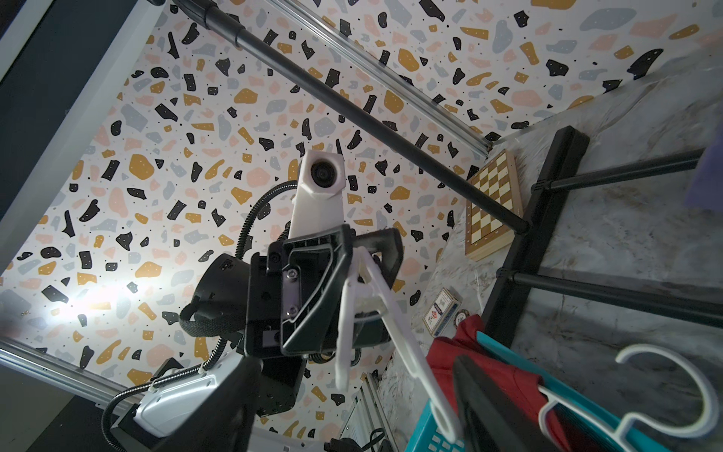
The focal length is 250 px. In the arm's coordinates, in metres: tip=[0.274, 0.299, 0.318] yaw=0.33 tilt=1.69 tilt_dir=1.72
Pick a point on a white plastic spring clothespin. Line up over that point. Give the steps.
White plastic spring clothespin: at (409, 345)
Going straight down, the gripper lands at: (357, 368)
Gap right in the image ≈ 0.017 m
Gap up in the image ≈ 0.001 m
Image right, in the arm's axes = (cos(yaw), sin(yaw)) = (cos(0.33), sin(0.33)) = (0.946, 0.324)
Image up, in the arm's axes = (-sin(yaw), cos(yaw)) = (-0.324, 0.946)
Move = gap right * image right + gap up * image up = 0.017 * (0.946, 0.324) + 0.001 * (-0.324, 0.946) = (0.016, 0.006) m
Target = tip + move = (0.274, 0.299) + (0.016, 0.006) = (0.290, 0.305) m
Length of the move = sqrt(0.016^2 + 0.006^2) = 0.017 m
Lined up to begin with (within 0.02 m)? 0.017 < 0.02, so yes
